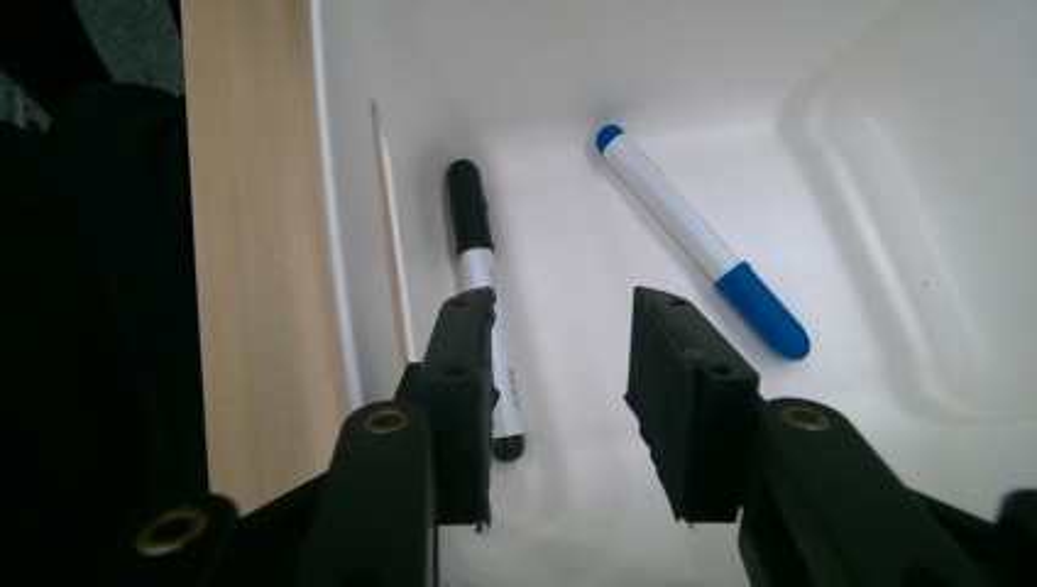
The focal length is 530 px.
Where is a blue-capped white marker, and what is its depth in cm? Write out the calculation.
Location: (703, 245)
Endpoints: (602, 128), (803, 358)
Apparent size = √((803 - 602)² + (358 - 128)²) = 305 px
Real size ≈ 13.9 cm
Distance from the camera = focal length × real size / apparent size = 530 × 13.9 / 305 = 24.2 cm
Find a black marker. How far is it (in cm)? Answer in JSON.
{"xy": [468, 211], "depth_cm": 23.2}
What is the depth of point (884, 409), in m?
0.234
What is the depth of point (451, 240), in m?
0.241
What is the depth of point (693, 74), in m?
0.237
